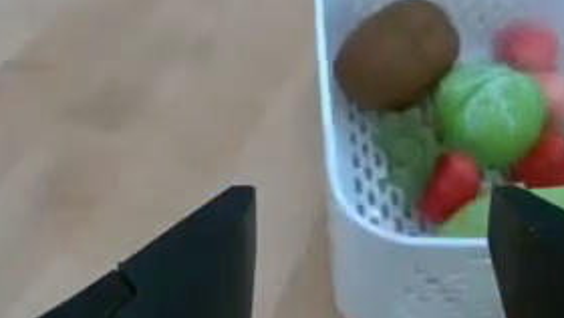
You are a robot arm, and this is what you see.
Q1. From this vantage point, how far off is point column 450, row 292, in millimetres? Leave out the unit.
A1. 227

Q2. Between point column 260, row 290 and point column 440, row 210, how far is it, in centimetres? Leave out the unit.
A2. 8.2

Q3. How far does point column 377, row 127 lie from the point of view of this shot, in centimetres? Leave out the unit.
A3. 31.7

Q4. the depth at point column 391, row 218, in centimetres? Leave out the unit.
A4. 29.0

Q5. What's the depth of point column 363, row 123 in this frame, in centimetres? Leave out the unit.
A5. 32.2

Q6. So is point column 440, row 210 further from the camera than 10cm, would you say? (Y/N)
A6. Y

